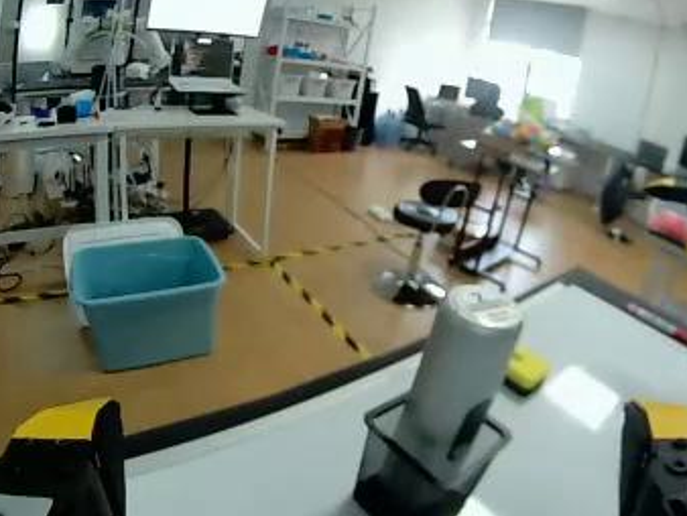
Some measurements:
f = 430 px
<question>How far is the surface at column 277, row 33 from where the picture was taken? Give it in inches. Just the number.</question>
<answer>172</answer>
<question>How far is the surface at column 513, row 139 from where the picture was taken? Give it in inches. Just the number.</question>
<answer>84</answer>
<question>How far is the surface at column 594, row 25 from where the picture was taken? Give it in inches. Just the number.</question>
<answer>157</answer>
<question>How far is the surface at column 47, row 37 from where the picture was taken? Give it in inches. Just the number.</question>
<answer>153</answer>
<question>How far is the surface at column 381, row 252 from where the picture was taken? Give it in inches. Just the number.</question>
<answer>103</answer>
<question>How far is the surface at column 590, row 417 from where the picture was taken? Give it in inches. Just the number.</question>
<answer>16</answer>
